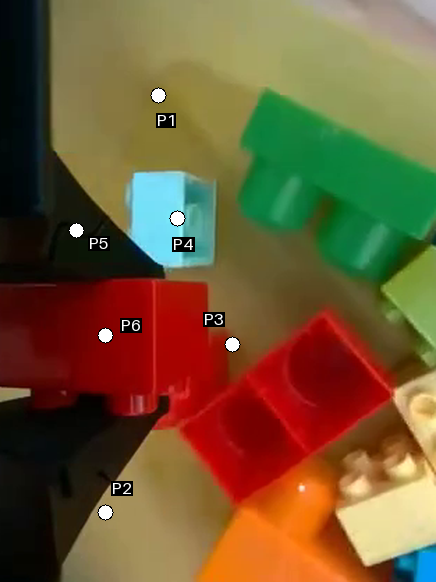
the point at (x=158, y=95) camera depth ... 7 inches.
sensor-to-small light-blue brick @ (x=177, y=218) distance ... 6 inches.
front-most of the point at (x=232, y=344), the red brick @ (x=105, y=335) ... The red brick @ (x=105, y=335).
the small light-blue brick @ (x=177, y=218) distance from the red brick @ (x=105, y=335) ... 3 inches.
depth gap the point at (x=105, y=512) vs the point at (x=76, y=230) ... 6 inches.
